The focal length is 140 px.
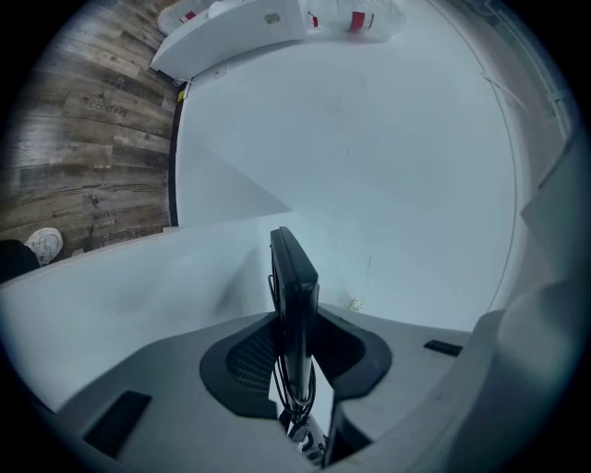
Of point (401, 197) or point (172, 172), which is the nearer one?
point (401, 197)

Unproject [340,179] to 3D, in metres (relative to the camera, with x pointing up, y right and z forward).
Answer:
(0.222, 0.171, 0.500)

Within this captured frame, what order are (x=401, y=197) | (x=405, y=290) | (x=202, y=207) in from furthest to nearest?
(x=202, y=207)
(x=405, y=290)
(x=401, y=197)

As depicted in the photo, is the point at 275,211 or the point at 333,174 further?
the point at 275,211

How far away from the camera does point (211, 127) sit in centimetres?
54.5

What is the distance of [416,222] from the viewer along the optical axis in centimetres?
47.3

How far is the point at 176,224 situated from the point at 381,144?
114.0 centimetres

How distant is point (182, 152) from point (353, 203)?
0.957 meters

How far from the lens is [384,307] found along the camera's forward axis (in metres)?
0.571

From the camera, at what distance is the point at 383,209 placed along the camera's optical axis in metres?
0.491

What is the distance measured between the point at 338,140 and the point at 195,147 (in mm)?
730

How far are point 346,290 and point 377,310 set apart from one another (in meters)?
0.210

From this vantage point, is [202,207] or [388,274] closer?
[388,274]

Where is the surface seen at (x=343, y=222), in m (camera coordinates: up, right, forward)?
(0.060, 0.189, 0.529)

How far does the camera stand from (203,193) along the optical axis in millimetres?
620

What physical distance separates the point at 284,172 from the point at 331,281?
1.651ft

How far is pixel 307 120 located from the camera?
471 mm

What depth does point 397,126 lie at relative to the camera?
1.333ft

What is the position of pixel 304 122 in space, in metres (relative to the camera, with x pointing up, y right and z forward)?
(0.472, 0.035, 0.475)

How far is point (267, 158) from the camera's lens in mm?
532

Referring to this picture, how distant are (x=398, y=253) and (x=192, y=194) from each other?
3.437ft

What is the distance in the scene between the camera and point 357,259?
54.8 cm

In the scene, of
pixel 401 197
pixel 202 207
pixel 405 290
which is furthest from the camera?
pixel 202 207
